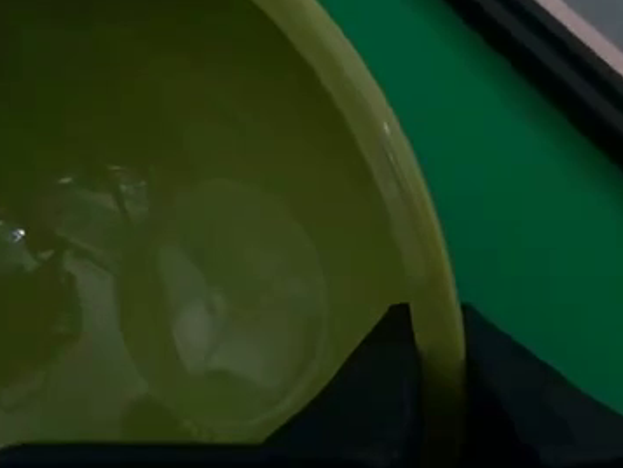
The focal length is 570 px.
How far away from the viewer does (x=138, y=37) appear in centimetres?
13.2

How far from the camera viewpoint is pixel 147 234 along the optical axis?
0.483 feet

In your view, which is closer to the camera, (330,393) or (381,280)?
(330,393)

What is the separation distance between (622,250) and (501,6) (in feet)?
0.401

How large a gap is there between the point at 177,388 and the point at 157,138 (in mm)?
61

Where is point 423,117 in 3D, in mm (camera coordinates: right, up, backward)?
(50, 51, -247)

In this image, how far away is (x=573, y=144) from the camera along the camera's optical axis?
225mm

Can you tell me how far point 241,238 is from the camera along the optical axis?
135 millimetres

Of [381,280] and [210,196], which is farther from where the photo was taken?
[210,196]

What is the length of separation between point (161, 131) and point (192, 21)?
2.9 cm

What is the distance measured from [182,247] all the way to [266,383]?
0.127ft

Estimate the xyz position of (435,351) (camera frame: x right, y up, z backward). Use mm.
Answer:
(19, -18, -85)

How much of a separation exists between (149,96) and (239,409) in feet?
0.251

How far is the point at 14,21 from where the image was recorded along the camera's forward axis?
138mm

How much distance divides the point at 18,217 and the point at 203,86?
0.208ft

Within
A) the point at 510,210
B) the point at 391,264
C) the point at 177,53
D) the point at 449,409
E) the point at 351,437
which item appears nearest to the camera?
the point at 351,437

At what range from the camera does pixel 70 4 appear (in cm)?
13.2

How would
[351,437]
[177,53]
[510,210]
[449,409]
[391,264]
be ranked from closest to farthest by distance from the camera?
[351,437]
[449,409]
[391,264]
[177,53]
[510,210]

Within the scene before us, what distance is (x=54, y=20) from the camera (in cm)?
13.6

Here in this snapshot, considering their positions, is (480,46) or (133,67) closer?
(133,67)

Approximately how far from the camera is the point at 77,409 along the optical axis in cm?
14.9

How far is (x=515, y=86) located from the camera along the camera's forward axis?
9.53 inches

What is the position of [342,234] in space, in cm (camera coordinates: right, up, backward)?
(0.7, 0.0, -11.9)
